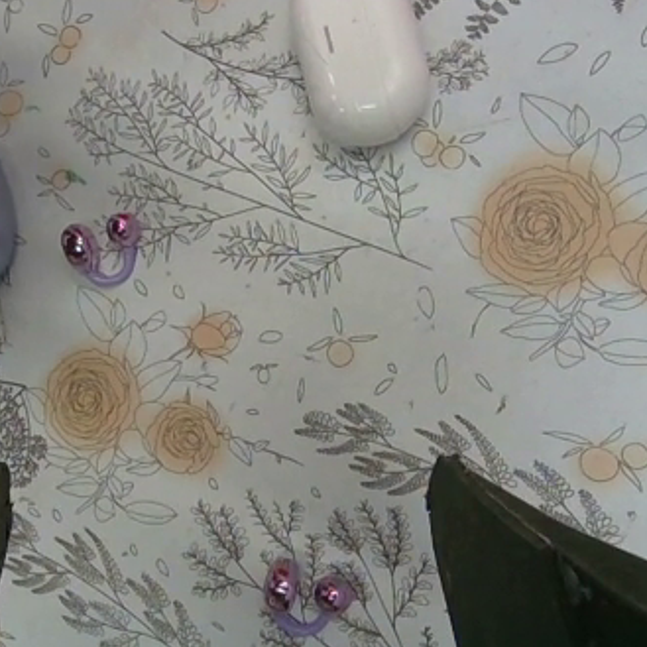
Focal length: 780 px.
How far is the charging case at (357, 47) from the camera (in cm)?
24.5
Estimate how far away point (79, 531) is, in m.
0.30
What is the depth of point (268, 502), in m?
0.27
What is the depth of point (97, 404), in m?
0.30
